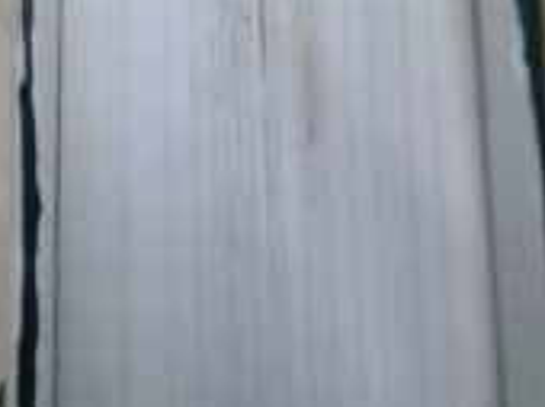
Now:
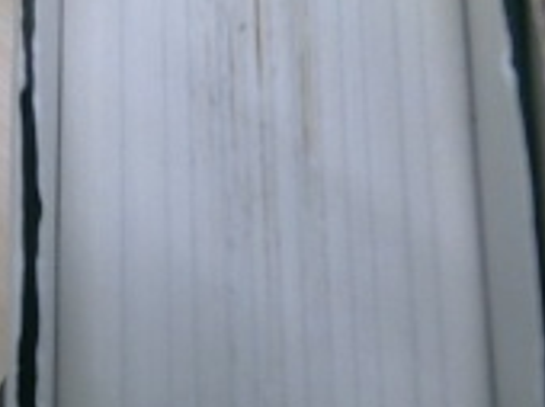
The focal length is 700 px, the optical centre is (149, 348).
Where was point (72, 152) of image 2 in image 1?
moved
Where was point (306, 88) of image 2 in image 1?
moved
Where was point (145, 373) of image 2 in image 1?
moved
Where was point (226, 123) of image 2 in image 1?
moved
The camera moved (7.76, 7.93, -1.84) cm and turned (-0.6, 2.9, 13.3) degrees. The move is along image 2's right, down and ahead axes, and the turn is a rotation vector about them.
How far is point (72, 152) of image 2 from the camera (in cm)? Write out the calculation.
In image 1: it moved, so can't triangulate
Depth: about 6.5 cm
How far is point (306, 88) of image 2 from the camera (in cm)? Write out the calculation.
In image 1: it moved, so can't triangulate
Depth: about 6.5 cm
